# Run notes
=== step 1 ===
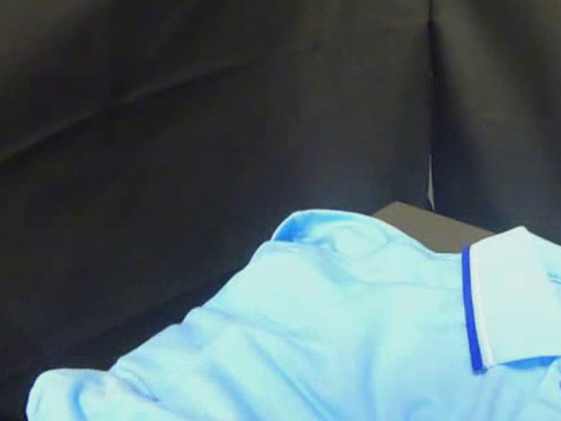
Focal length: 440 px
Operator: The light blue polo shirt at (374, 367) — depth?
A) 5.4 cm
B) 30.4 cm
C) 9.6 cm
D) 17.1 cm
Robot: D
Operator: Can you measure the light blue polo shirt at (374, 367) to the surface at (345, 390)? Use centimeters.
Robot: 1.7 cm
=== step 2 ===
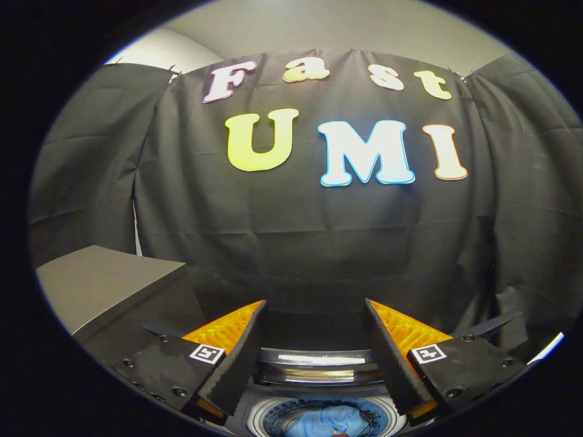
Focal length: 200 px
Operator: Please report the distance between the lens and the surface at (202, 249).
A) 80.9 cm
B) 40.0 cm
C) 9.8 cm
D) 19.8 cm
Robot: A
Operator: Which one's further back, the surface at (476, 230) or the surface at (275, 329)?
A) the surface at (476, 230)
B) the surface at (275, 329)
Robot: B
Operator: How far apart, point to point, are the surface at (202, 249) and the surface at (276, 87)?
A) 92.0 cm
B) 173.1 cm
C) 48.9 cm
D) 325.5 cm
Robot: A
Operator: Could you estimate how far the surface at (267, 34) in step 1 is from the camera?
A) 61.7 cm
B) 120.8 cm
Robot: A
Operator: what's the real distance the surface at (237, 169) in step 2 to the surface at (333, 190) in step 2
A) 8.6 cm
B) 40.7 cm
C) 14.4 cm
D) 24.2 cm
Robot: B
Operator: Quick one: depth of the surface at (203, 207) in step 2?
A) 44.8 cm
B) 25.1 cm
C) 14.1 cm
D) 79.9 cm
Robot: D
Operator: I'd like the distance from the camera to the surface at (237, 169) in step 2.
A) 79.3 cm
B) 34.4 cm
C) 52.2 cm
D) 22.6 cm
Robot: A
